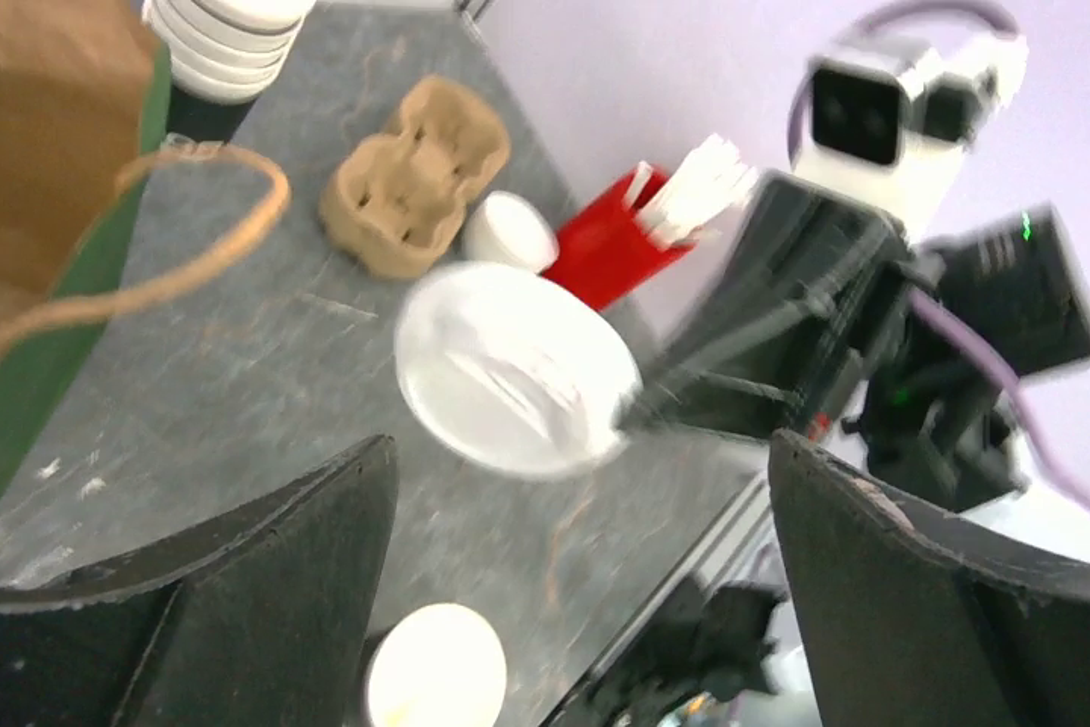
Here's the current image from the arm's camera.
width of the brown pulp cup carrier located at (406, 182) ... 10.4cm
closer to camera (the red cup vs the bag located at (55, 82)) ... The bag
